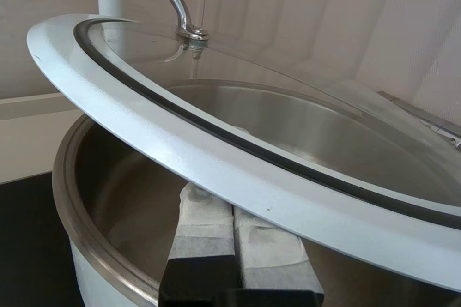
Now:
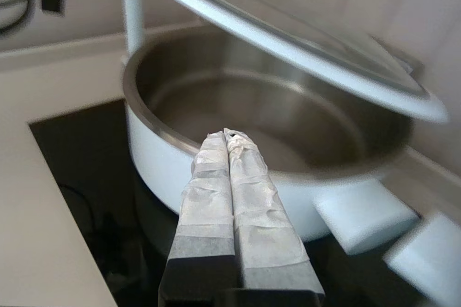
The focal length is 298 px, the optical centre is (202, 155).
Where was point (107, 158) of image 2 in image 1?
[40, 261]
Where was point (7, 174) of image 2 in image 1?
out of view
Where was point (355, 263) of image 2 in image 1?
out of view
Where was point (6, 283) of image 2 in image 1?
out of view
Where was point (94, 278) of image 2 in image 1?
out of view
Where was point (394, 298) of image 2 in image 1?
out of view
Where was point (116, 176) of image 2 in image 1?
[43, 293]
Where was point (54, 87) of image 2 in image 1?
[3, 155]
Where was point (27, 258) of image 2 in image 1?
out of view
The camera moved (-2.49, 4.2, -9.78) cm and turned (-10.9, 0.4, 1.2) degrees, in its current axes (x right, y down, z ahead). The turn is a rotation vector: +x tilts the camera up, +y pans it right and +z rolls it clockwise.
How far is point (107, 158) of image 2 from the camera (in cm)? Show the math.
Match in image 1: (40, 261)
Lens distortion: small
Without the rotation = (40, 261) rotated by (10.9, -0.4, -1.2) degrees = (47, 204)
Parallax in x = 47 - 107 = -60 px
Pixels from centre = 47 - 202 = -155 px
Depth = (focal length * move right - pixels from centre * move ahead) / parallax = (298 * (-2.49) - (-155) * (-9.78)) / (-60) = (-742.02 - 1515.9) / (-60) = -2257.92 / (-60) = 37.6 cm
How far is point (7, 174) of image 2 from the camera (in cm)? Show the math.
Match in image 1: out of view, so can't triangulate
Estimated depth ~ 33.7 cm
